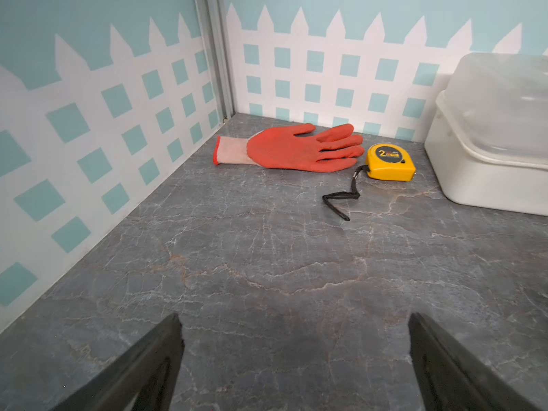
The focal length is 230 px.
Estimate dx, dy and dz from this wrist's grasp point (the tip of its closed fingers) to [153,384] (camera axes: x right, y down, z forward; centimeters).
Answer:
(-5.2, 1.3, -0.7)

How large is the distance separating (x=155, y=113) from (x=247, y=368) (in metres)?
0.339

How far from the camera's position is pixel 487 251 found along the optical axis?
222mm

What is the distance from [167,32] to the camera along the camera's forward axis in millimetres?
342

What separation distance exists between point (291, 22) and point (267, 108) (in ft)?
0.486

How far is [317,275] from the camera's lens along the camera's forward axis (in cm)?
21.5

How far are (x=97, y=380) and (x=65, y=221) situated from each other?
0.905ft

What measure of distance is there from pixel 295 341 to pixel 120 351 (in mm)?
130

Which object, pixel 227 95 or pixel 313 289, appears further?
pixel 227 95

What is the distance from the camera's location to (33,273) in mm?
261

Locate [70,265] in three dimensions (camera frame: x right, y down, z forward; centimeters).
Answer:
(-23.6, 6.5, 29.2)

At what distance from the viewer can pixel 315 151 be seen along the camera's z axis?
1.084 ft

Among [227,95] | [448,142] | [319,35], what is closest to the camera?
[448,142]

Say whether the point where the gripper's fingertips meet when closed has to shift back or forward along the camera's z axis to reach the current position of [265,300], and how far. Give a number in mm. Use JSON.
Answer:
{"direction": "forward", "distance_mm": 106}

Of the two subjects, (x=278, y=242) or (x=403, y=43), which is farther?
(x=403, y=43)

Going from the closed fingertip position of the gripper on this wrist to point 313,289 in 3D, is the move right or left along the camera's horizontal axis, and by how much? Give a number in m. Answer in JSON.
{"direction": "right", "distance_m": 0.029}

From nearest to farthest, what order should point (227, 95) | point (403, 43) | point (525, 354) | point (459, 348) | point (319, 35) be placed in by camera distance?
point (459, 348), point (525, 354), point (403, 43), point (319, 35), point (227, 95)

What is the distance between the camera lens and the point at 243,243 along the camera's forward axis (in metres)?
0.244

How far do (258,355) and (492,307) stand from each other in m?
0.202

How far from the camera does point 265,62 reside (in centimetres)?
42.6

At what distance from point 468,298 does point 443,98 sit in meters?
0.252

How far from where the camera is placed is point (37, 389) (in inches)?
6.73

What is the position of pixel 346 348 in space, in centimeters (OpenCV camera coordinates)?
(5.6, 10.2, 17.3)

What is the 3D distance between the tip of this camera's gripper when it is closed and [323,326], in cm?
10.4

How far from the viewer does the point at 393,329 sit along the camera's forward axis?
18.0 centimetres

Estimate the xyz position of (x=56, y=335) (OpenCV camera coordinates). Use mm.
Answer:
(-165, 93, 194)

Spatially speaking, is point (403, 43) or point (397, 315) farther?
point (403, 43)
